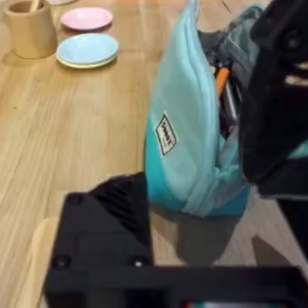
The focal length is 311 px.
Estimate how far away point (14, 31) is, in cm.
39.0
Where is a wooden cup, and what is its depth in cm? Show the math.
Location: (32, 27)
Edges: (10, 34), (52, 24)
Span in pixels = √((52 − 10)² + (34 − 24)²) = 43 px
Actual span ≈ 5.3 cm
Depth = focal length × actual span / span in pixels = 311 × 5.3 / 43 = 38.3 cm
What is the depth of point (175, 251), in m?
0.22
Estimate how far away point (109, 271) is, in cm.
8.9
